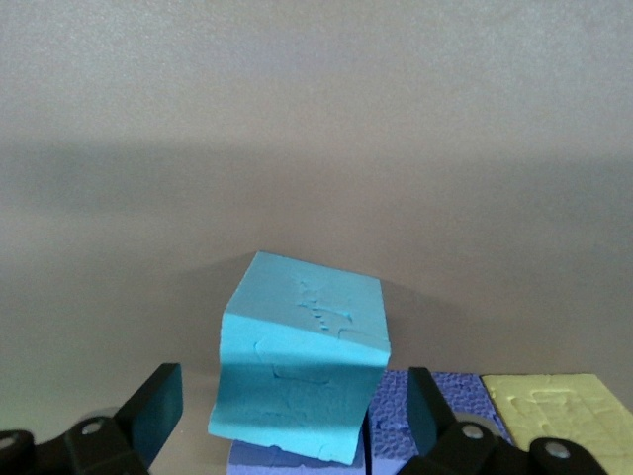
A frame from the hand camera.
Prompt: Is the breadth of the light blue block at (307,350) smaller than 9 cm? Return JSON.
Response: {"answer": true}

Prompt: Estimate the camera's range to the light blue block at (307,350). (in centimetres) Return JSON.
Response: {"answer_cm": 13.5}

